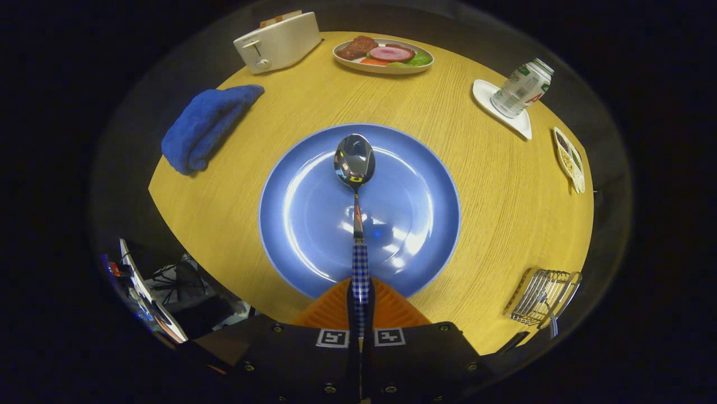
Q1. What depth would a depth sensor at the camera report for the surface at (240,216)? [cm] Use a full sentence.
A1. In camera coordinates, the surface at (240,216) has a depth of 20.1 centimetres.

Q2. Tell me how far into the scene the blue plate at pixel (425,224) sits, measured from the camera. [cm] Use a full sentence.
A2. The distance between the lens and the blue plate at pixel (425,224) is 18.6 centimetres.

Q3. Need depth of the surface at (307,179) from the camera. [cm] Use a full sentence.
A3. Looking through the camera, the surface at (307,179) is about 19.3 centimetres away.

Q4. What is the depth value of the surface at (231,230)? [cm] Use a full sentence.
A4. The distance from the camera to the surface at (231,230) is 19.9 centimetres.

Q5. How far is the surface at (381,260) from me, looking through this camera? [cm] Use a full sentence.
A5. From the lens, the surface at (381,260) is about 18.3 centimetres away.

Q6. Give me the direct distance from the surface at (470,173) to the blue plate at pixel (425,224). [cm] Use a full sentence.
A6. The surface at (470,173) and the blue plate at pixel (425,224) sit about 10.6 centimetres from each other.

